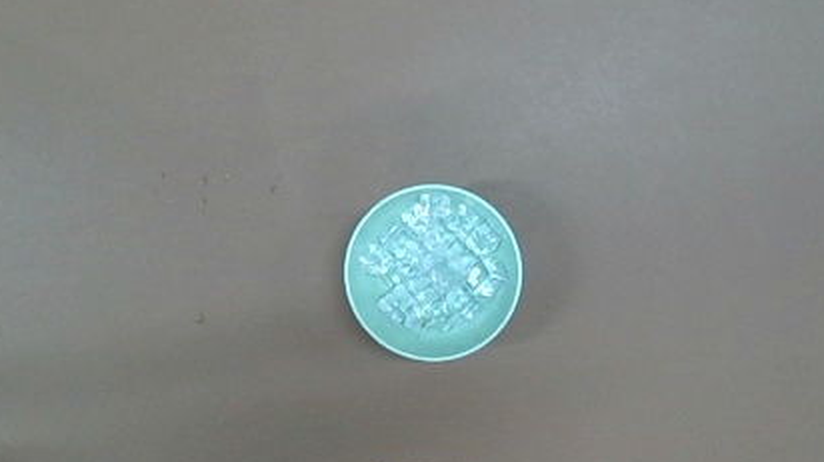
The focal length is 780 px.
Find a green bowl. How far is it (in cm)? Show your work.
Position in the image: (367, 289)
Endpoints: (345, 273), (521, 273)
Size in pixels = 521 − 345 = 176 px
Physical size ≈ 13.5 cm
Depth = focal length × physical size / size in pixels = 780 × 13.5 / 176 = 59.8 cm
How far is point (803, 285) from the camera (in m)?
0.63
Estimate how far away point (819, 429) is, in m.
0.64
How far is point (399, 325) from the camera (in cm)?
60.9
